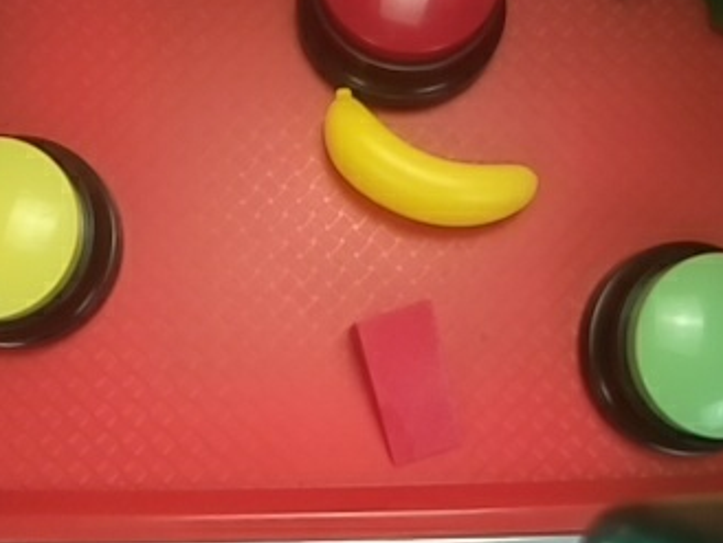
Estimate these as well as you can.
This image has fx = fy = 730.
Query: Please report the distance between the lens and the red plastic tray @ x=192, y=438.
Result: 0.277 m.
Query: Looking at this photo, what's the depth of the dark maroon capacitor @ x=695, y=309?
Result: Dark maroon capacitor not found.
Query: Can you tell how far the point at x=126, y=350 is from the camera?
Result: 0.282 m.
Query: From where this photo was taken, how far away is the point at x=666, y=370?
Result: 0.263 m.
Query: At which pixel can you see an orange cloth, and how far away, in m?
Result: Not in view.
